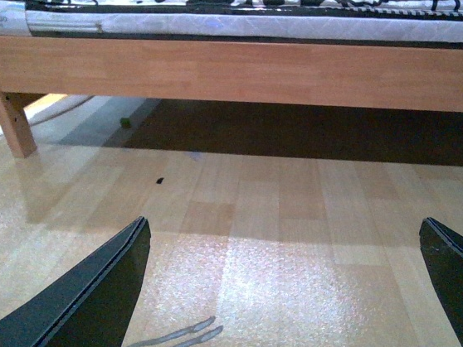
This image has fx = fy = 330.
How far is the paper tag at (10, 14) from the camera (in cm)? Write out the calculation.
Physical size ≈ 9.2 cm
Endpoints: (10, 1), (10, 35)
Apparent size = 35 − 1 = 34 px
Distance from the camera = focal length × physical size / apparent size = 330 × 9.2 / 34 = 89.3 cm
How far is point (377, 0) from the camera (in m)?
0.865
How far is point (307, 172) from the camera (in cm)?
108.1
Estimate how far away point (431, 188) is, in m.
1.019
